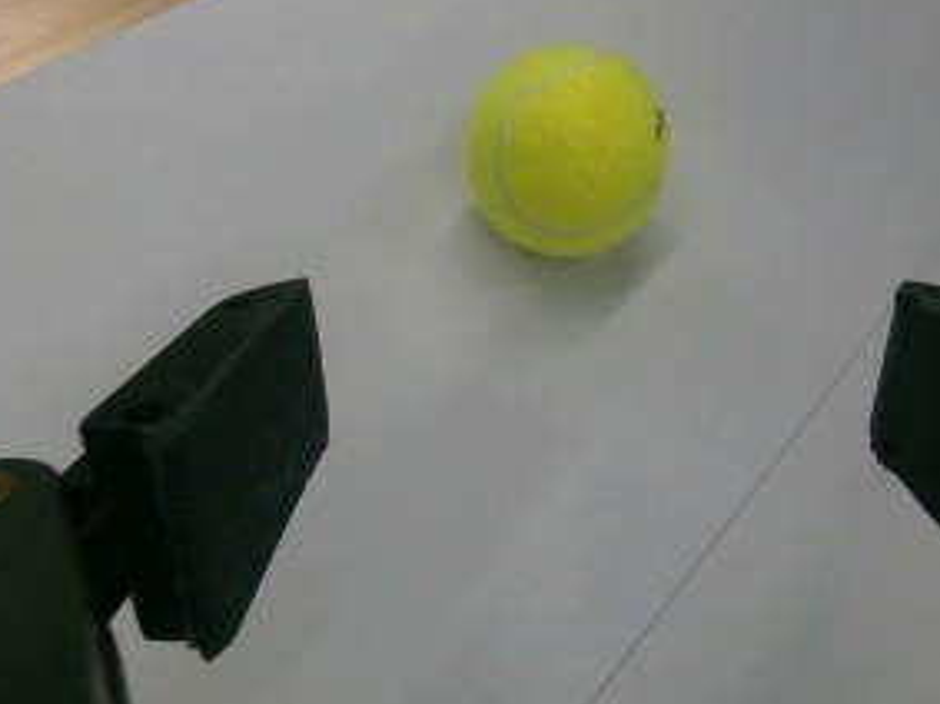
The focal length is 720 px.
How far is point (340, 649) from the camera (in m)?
0.184
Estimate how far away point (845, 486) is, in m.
0.227
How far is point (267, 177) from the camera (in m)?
0.258
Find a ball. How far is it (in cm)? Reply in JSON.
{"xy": [566, 147], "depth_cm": 20.7}
